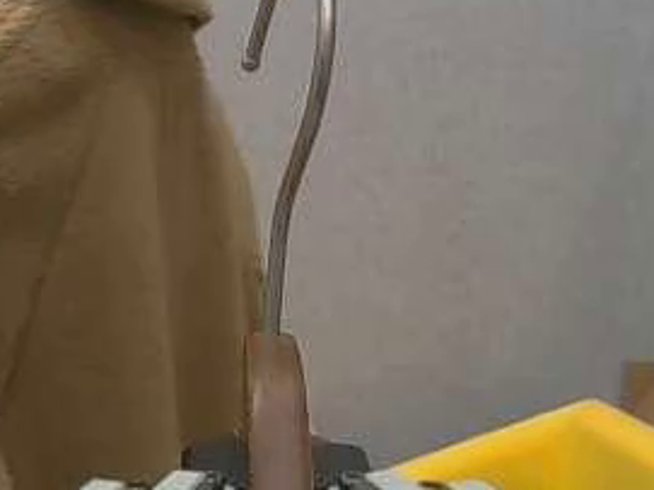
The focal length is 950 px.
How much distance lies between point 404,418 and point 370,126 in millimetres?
650

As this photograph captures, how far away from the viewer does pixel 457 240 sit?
2.130 metres

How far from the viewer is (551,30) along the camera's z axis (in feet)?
6.982

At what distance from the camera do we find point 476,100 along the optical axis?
83.26 inches

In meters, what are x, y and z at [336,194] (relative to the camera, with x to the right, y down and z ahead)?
(0.017, -0.109, 2.079)

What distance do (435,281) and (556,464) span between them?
49.8 centimetres

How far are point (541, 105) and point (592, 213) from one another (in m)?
0.268

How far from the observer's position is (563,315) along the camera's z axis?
2.179m

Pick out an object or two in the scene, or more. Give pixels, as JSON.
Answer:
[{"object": "metal hook", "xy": [319, 90]}]

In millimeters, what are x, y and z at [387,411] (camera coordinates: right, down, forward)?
(129, 370, 2124)

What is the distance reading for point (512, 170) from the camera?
2139mm

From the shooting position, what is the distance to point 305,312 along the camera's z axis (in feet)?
6.802

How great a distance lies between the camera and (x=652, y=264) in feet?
7.235

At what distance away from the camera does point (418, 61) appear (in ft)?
6.848
